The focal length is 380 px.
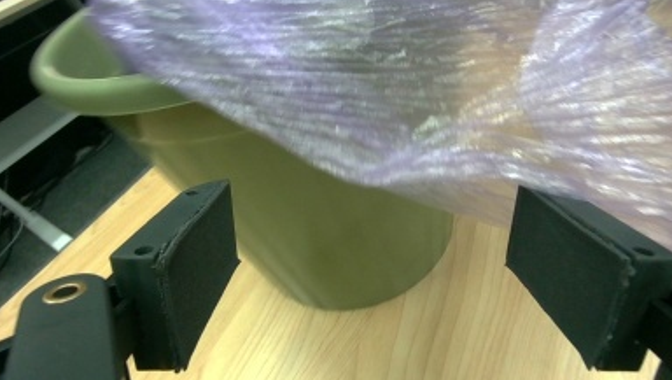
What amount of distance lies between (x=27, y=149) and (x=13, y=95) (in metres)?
0.257

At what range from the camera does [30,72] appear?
169.4 cm

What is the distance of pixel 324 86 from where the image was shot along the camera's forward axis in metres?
0.104

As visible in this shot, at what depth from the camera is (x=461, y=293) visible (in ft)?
0.808

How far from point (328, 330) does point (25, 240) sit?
1870mm

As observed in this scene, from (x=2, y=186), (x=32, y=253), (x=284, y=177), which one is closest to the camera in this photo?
(x=284, y=177)

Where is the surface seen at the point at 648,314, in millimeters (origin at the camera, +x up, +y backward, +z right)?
(-20, -60, 51)

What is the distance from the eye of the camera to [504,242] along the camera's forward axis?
26.3cm

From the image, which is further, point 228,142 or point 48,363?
point 228,142

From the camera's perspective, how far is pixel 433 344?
0.752 feet

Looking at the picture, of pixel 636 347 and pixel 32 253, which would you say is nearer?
pixel 636 347

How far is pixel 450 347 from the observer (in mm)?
225

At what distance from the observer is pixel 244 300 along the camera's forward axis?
0.952 feet

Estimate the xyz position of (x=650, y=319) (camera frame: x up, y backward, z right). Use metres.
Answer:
(-0.021, -0.059, 0.051)

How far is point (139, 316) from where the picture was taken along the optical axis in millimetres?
67

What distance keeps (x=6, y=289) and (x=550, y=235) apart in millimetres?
1884

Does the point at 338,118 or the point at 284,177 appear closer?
the point at 338,118

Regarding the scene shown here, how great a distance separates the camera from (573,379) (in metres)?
0.197

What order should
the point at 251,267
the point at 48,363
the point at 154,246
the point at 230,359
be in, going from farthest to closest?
the point at 251,267
the point at 230,359
the point at 154,246
the point at 48,363

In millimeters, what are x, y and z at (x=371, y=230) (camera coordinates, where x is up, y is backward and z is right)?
(-22, -205, 20)

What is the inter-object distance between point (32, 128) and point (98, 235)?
1.644 meters

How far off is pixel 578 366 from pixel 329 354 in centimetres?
14.2

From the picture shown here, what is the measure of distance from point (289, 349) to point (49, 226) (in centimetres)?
174.9
